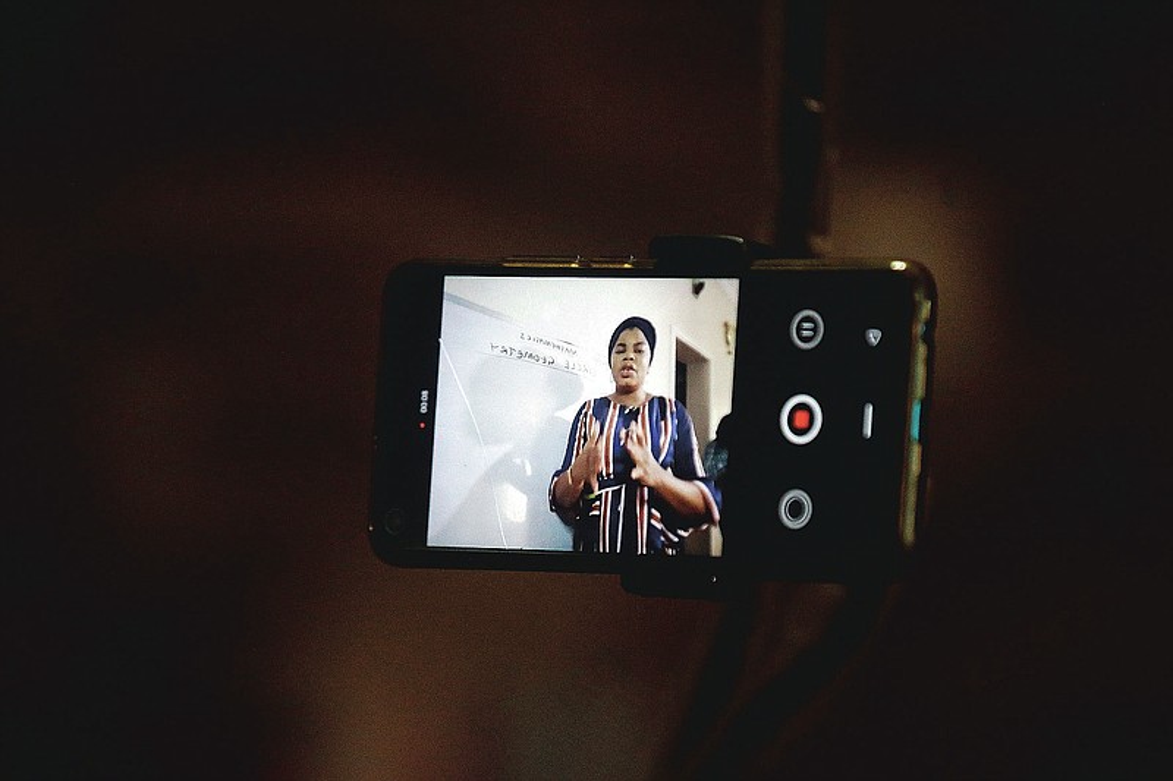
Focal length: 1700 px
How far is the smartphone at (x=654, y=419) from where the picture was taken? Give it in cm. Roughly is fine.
48 cm
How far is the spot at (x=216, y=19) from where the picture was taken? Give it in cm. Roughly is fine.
55 cm
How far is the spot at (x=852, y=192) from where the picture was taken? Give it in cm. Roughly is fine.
50 cm
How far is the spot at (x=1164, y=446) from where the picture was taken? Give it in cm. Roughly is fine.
48 cm
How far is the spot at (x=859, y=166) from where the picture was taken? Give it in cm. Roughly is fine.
50 cm
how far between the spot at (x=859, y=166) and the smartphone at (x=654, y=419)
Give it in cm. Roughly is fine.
10 cm
